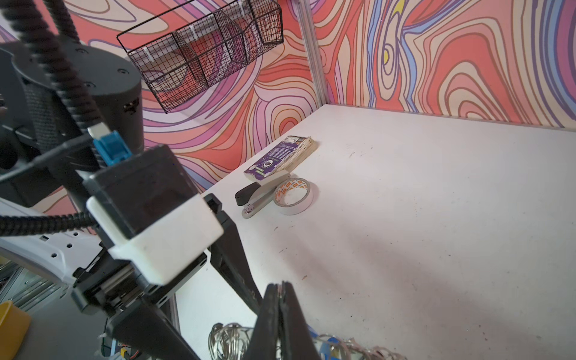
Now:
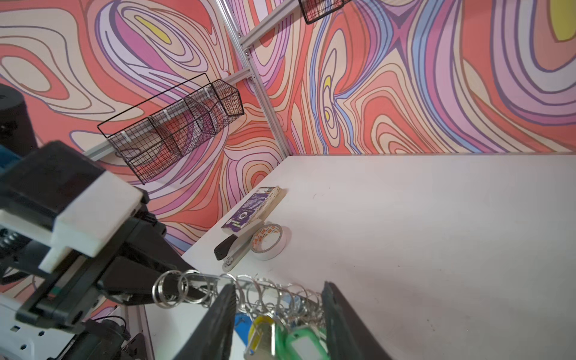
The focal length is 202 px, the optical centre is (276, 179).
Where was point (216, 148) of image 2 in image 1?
[245, 84]
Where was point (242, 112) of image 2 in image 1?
[281, 40]
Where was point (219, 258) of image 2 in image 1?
[239, 204]
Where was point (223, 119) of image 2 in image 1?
[257, 47]
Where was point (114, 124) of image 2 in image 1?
[135, 38]
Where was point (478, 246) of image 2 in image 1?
[574, 257]
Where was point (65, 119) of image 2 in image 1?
[83, 24]
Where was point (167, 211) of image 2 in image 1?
[190, 146]
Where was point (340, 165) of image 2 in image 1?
[388, 123]
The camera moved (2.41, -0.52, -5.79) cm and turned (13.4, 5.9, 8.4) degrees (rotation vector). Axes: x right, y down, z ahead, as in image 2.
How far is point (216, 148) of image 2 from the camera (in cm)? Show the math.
Match in image 1: (245, 84)
Lens distortion: small, but non-square pixels can throw off triangulation
Estimated depth ≈ 76.4 cm
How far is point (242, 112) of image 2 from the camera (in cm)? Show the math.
Match in image 1: (281, 40)
Lens distortion: small, but non-square pixels can throw off triangulation
Estimated depth ≈ 68.2 cm
